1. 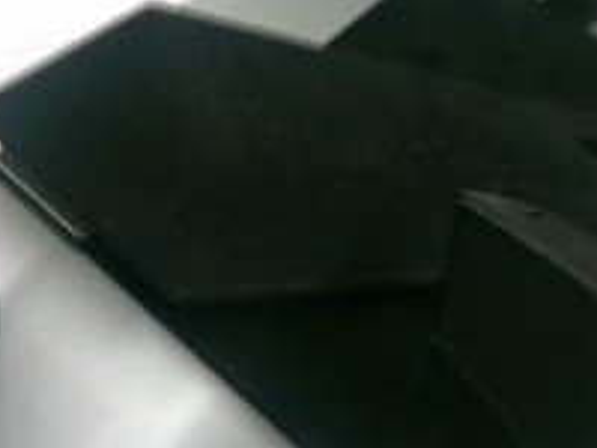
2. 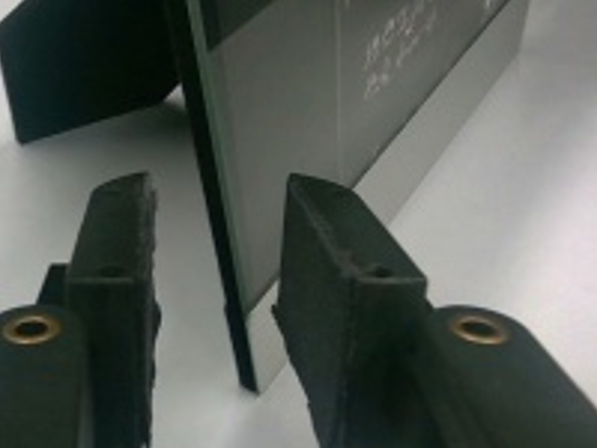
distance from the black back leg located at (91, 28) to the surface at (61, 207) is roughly 5.0 cm
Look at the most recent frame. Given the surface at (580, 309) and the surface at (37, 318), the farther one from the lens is the surface at (580, 309).
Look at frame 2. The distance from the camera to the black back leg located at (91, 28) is 17.3 cm.
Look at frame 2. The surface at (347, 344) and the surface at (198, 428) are 7.3 cm apart.
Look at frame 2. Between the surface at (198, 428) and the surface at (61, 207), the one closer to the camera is the surface at (198, 428).
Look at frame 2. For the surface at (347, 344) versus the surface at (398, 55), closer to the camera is the surface at (347, 344).
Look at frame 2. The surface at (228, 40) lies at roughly 9.1 cm from the camera.
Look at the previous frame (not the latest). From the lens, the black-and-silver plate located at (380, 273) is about 12.0 cm away.
